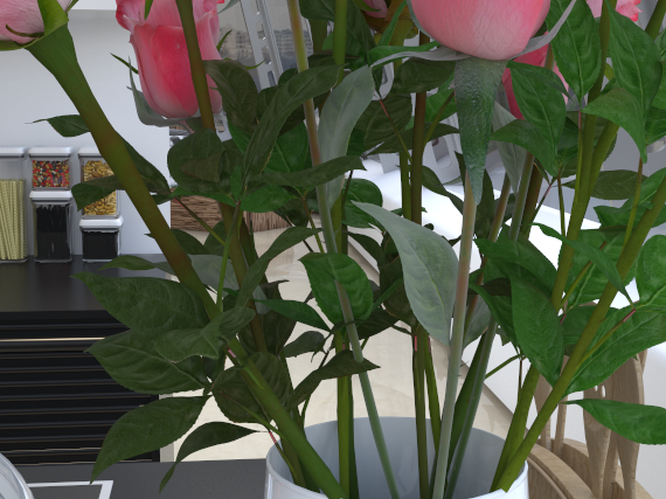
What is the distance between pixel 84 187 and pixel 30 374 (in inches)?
74.2

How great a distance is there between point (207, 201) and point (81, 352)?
7937mm

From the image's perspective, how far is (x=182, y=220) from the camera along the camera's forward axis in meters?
10.3

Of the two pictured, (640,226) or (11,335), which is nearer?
(640,226)

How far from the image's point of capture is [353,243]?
8.85m

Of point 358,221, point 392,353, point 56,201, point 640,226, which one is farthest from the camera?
point 392,353

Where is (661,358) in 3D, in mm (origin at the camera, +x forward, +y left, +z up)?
(2783, -883, -292)

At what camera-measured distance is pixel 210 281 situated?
0.50 m

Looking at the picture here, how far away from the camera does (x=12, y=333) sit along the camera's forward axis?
7.24 ft

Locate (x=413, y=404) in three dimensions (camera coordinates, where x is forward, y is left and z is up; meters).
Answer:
(4.46, -0.34, -0.67)

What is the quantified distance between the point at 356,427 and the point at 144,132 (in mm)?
2532

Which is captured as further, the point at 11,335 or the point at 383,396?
the point at 383,396

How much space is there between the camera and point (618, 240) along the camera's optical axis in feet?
1.42

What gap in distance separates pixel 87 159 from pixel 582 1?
2535 mm

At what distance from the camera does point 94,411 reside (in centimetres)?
225

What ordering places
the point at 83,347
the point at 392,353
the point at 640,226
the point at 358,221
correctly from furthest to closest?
the point at 392,353, the point at 83,347, the point at 358,221, the point at 640,226

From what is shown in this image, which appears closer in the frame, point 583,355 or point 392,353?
point 583,355

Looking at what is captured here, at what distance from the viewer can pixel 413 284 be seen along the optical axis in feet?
1.17

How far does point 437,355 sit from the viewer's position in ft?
17.5

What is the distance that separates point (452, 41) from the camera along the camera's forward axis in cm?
30

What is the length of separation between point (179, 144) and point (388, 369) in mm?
4686

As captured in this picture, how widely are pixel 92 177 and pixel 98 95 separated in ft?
0.90

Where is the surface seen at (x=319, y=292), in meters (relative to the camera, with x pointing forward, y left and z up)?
(0.44, 0.01, -0.02)
